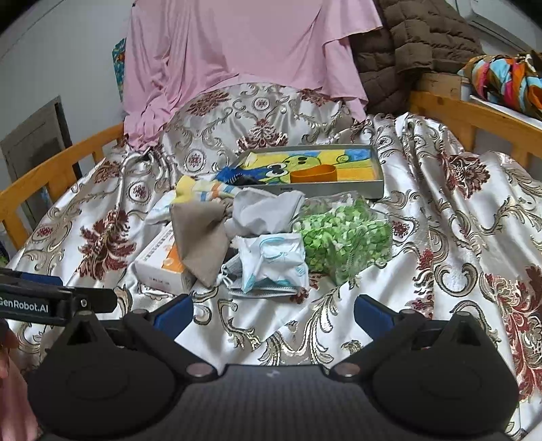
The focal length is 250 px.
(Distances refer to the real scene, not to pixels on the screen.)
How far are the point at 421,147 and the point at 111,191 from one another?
67.7cm

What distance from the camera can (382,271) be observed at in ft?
0.912

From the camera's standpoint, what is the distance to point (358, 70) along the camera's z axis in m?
0.749

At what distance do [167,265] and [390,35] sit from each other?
951 mm

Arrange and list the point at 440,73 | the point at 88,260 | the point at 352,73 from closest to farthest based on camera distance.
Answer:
the point at 88,260 → the point at 440,73 → the point at 352,73

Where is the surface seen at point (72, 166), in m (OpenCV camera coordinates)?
(-0.613, -0.212, 0.558)

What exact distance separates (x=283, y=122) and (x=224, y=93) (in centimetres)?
27.3

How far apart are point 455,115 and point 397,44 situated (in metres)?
0.319

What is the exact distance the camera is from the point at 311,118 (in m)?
0.696

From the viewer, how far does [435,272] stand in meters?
0.274

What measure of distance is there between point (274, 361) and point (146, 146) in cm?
82.5

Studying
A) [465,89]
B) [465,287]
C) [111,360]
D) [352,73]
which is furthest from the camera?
[352,73]

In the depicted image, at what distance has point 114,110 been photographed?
1.073 m

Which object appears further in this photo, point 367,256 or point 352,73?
point 352,73

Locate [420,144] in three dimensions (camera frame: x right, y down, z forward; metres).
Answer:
(0.327, -0.204, 0.466)

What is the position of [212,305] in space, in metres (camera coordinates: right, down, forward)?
(-0.072, 0.081, 0.283)

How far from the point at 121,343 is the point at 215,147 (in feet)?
2.227

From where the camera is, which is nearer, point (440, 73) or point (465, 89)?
point (465, 89)

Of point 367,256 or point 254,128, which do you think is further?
point 254,128

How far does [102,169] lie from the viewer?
549 mm

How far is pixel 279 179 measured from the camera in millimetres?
567

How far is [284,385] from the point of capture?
0.051 meters

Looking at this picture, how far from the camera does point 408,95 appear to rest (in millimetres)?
667
